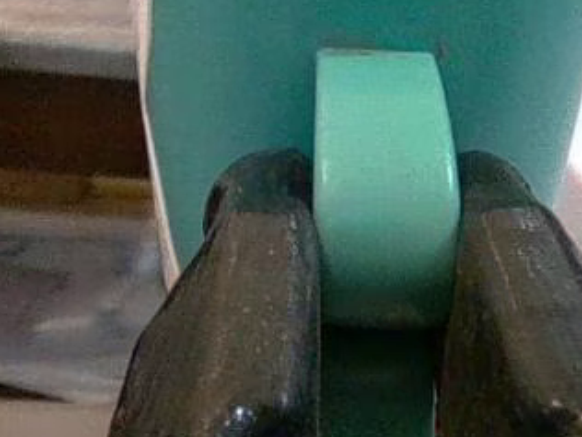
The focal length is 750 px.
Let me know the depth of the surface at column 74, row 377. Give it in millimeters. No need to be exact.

825 mm

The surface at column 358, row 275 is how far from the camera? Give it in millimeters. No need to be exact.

75 mm

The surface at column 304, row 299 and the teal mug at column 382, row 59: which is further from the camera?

the teal mug at column 382, row 59

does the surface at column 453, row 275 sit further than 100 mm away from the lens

no

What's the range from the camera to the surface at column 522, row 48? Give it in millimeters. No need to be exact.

98 mm

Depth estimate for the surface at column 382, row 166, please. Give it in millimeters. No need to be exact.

76 mm

